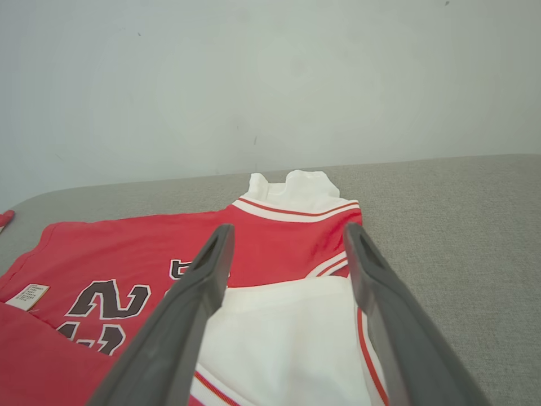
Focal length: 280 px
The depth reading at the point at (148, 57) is 0.576 meters.
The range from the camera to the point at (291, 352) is 0.179 meters.
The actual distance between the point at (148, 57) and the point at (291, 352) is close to 0.616 meters.
